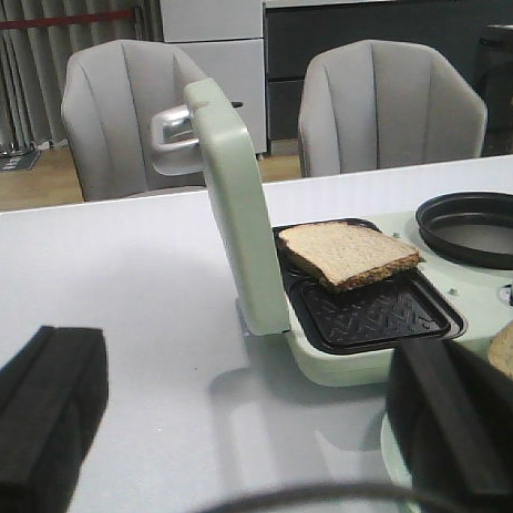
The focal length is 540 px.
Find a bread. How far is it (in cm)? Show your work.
Pixel: (345, 255)
Opposite edges: (289, 256), (418, 256)
Apparent size = 418 - 289 = 129 px
Physical size ≈ 12.7 cm
Depth = focal length · physical size / apparent size = 540 · 12.7 / 129 = 53.2 cm
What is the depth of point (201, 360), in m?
0.526
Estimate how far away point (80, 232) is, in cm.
80.6
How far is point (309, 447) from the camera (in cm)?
42.4
